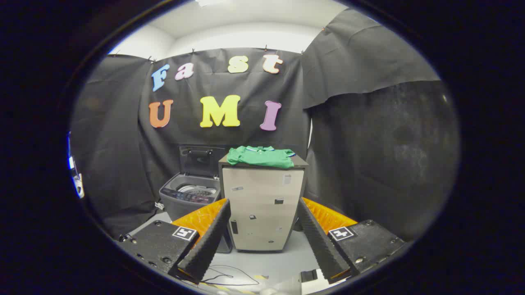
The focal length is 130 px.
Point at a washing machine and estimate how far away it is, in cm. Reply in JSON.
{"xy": [190, 196], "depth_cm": 59.1}
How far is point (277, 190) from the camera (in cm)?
56.4
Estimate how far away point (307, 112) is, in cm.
107.0
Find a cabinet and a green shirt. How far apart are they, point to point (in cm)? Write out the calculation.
Cabinet: at (262, 204), depth ≈ 58.2 cm
Green shirt: at (261, 155), depth ≈ 62.8 cm
Offset in the image plane ≈ 26.9 cm
Depth offset = 62.8 − 58.2 = 4.6 cm
Distance = √(offset in the image plane² + depth offset²) = √(26.9² + 4.6²) = 27.3 cm
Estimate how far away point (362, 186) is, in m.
0.556
